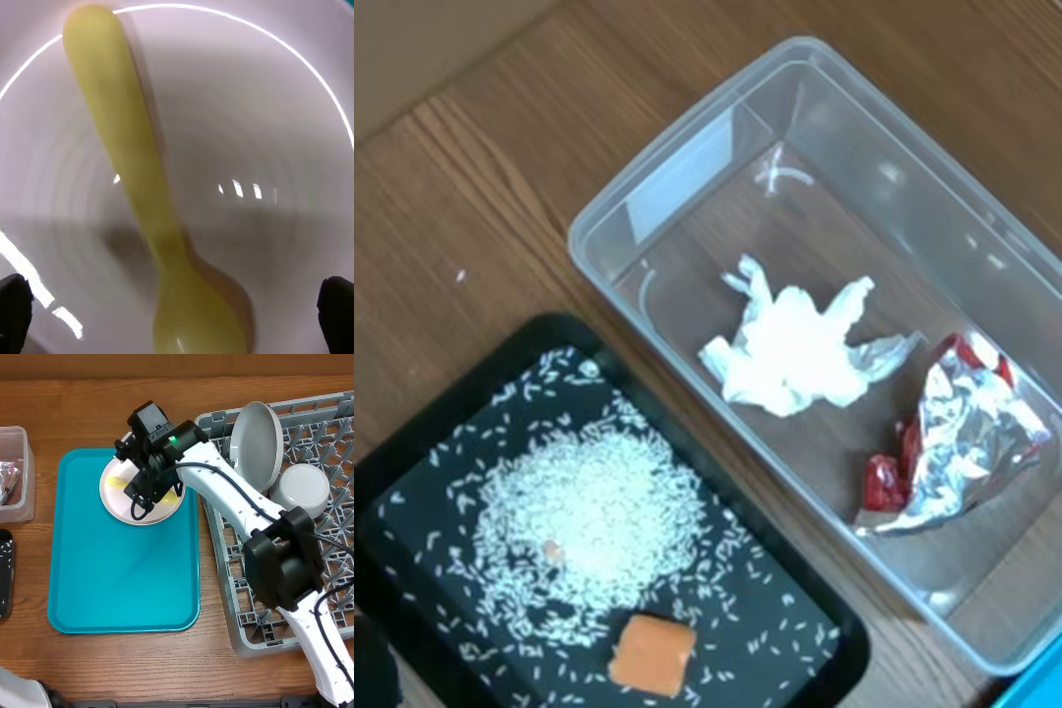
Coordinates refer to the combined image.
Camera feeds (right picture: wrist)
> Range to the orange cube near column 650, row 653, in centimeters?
That's 43.2 cm.
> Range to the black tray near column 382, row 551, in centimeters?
That's 44.8 cm.
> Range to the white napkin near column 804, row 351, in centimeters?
That's 45.8 cm.
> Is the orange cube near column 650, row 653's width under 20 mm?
No.
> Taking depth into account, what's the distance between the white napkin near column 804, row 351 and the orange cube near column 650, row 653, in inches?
That's roughly 7.4 in.
